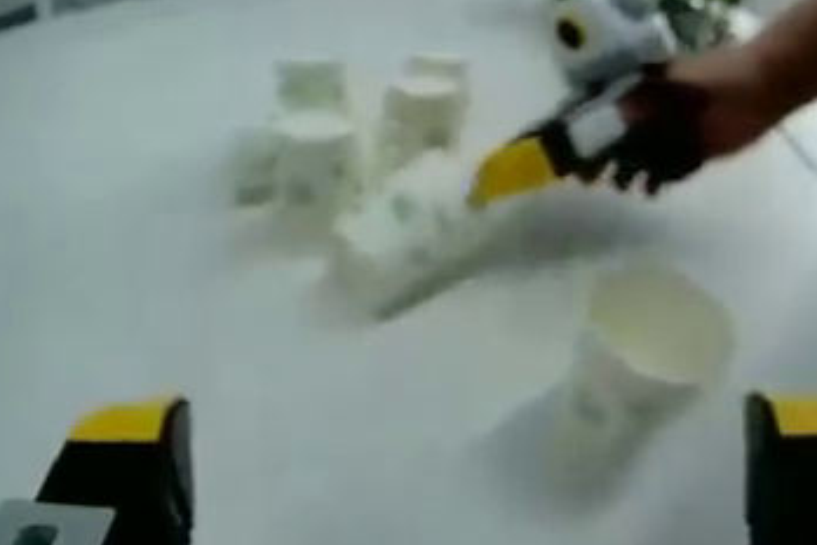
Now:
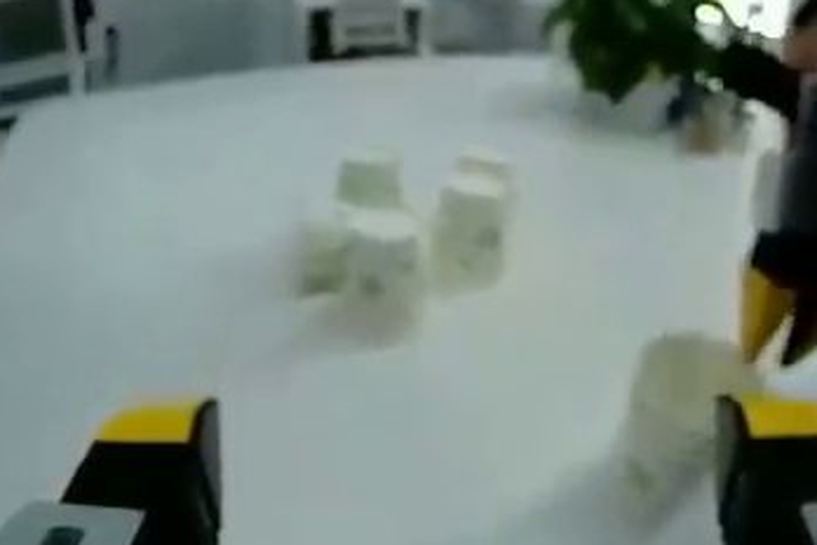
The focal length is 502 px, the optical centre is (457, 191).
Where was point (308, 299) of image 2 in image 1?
[245, 210]
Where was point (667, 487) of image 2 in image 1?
[622, 425]
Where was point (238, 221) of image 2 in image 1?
[184, 133]
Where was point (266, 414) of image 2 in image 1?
[193, 334]
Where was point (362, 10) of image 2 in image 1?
out of view
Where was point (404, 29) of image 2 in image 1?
out of view
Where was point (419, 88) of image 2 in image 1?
out of view
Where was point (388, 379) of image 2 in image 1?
[323, 294]
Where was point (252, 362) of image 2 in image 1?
[183, 279]
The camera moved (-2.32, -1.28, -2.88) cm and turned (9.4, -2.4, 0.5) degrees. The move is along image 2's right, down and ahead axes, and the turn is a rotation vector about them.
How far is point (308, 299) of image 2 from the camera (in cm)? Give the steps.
Match in image 1: (245, 210)
Lens distortion: too large to triangulate
Estimated depth: about 37.5 cm
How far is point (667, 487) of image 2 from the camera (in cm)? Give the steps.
Match in image 1: (622, 425)
Lens distortion: too large to triangulate
Estimated depth: about 20.9 cm
